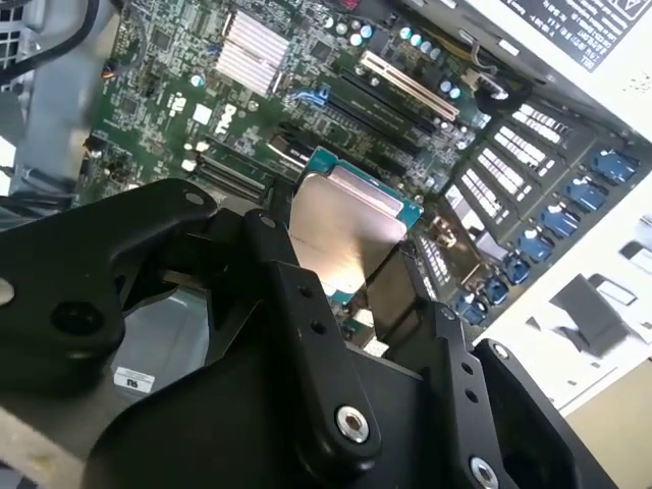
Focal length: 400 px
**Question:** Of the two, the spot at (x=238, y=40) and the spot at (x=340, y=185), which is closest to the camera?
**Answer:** the spot at (x=340, y=185)

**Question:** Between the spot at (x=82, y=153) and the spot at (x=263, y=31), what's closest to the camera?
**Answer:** the spot at (x=263, y=31)

